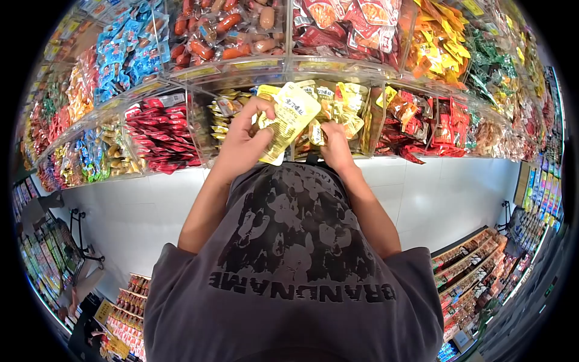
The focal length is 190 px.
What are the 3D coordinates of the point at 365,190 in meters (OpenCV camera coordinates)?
(0.171, 0.022, 0.395)

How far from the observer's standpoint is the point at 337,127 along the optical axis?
0.445m

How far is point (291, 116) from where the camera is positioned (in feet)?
0.883

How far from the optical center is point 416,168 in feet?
5.190

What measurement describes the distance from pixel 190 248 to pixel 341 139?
0.405 metres

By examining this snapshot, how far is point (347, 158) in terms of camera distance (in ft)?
1.401

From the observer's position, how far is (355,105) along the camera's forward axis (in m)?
0.476

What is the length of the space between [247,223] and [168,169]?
1.215 feet

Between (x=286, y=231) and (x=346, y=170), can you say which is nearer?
(x=286, y=231)

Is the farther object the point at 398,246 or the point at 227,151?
the point at 398,246

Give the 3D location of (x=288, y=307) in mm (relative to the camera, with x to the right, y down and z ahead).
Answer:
(-2, 128, 157)

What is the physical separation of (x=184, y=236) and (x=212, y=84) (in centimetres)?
38.2

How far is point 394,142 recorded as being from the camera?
52.4 centimetres

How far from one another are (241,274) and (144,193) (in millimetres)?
1828

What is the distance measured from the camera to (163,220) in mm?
1535

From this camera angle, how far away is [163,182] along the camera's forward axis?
4.580ft

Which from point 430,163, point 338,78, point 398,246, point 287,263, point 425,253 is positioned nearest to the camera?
point 287,263

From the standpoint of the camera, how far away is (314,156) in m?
0.484

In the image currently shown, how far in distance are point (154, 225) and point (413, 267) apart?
2118 mm

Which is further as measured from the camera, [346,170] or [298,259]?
[346,170]

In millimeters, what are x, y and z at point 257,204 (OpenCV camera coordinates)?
(-51, 37, 294)

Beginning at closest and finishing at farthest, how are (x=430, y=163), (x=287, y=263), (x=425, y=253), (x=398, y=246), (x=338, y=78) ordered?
(x=287, y=263) < (x=425, y=253) < (x=398, y=246) < (x=338, y=78) < (x=430, y=163)

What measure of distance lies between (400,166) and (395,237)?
1524 mm
